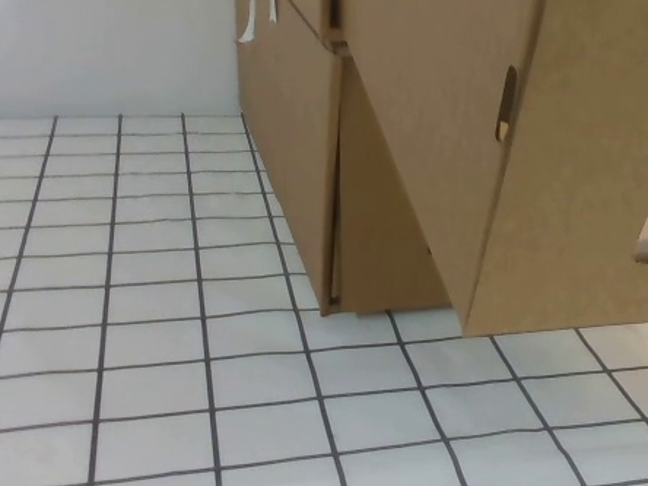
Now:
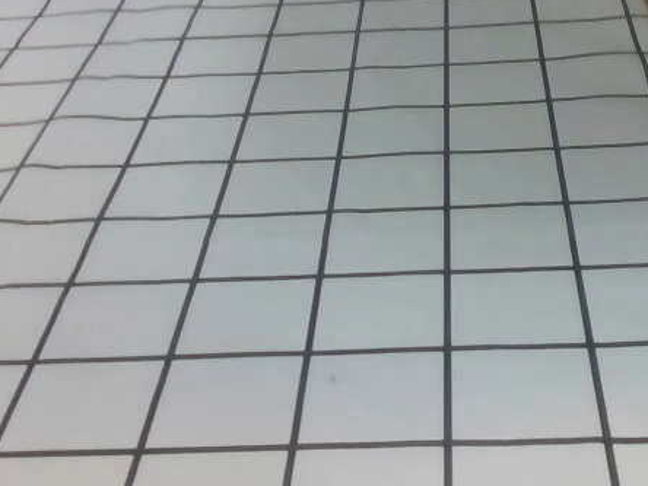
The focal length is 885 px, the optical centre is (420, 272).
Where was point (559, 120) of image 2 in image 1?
[216, 380]
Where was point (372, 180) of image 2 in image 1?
[10, 458]
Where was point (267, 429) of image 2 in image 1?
out of view
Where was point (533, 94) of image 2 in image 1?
[192, 353]
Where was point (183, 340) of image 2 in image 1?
out of view
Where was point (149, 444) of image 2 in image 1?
out of view
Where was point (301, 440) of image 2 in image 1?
out of view
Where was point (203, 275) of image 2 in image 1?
out of view
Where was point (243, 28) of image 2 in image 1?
out of view
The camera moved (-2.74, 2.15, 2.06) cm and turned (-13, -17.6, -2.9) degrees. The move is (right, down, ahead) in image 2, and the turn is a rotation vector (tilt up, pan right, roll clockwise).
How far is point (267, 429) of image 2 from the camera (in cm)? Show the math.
In image 1: out of view, so can't triangulate
Depth ≈ 28.2 cm
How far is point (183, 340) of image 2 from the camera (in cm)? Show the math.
In image 1: out of view, so can't triangulate
Depth ≈ 31.6 cm
